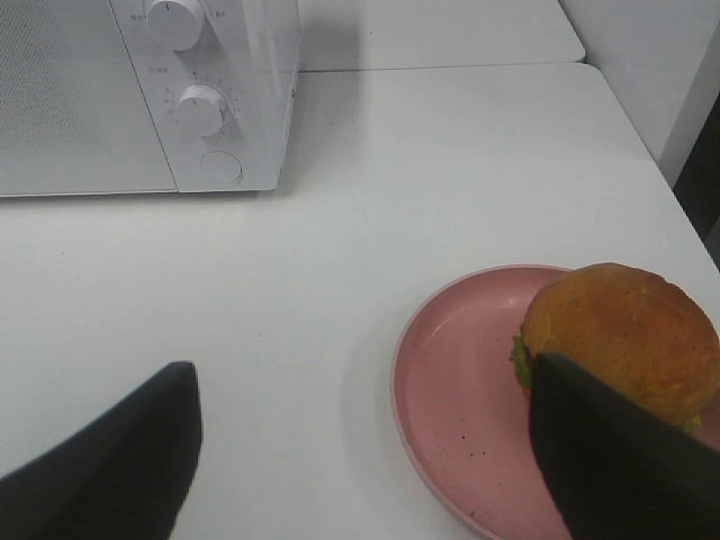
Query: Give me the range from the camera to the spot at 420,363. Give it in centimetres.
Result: 39.4
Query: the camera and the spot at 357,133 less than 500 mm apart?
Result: no
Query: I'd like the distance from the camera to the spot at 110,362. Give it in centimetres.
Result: 40.6
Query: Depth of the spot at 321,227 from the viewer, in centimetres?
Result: 49.9
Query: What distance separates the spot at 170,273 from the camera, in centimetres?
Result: 46.2
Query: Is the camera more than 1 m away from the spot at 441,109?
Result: no
